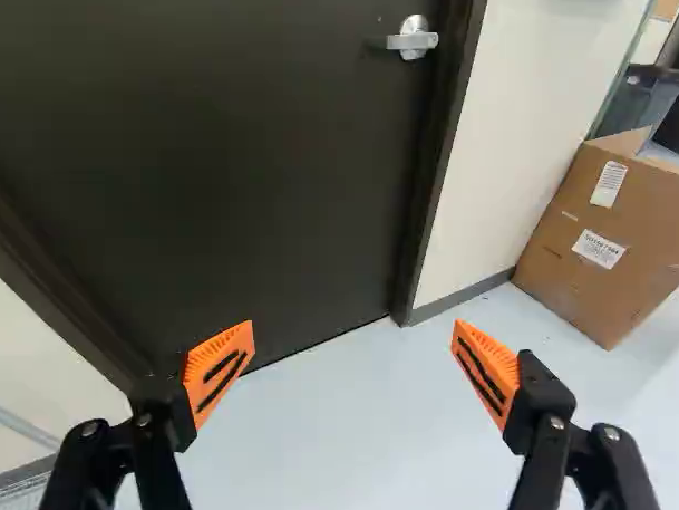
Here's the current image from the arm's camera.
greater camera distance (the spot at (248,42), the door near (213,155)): The door near (213,155)
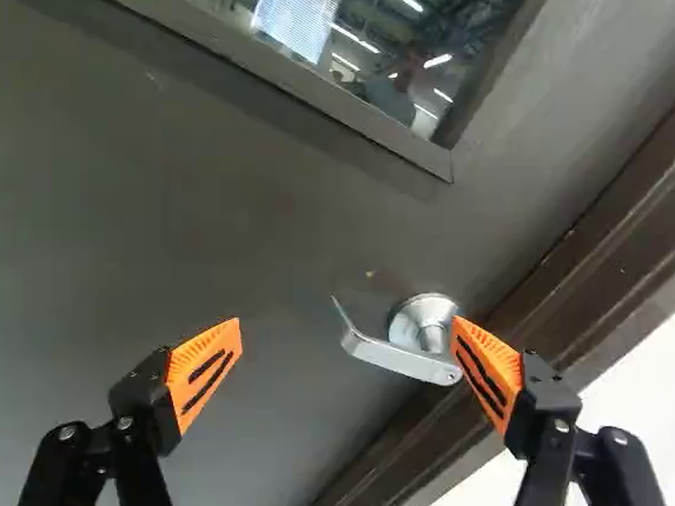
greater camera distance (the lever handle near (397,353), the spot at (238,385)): The spot at (238,385)
